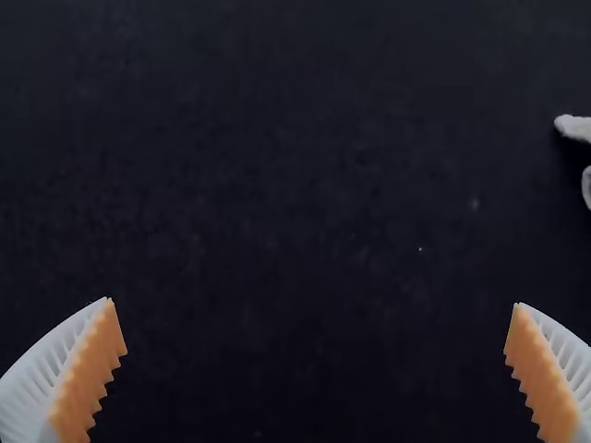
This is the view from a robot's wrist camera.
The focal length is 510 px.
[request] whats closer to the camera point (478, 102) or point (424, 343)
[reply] point (424, 343)
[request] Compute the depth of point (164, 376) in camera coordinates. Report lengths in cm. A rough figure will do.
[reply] about 16 centimetres
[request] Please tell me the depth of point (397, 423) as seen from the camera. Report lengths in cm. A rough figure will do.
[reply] about 16 centimetres
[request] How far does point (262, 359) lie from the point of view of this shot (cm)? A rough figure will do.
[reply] about 17 centimetres
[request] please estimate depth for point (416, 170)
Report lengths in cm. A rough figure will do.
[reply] about 22 centimetres
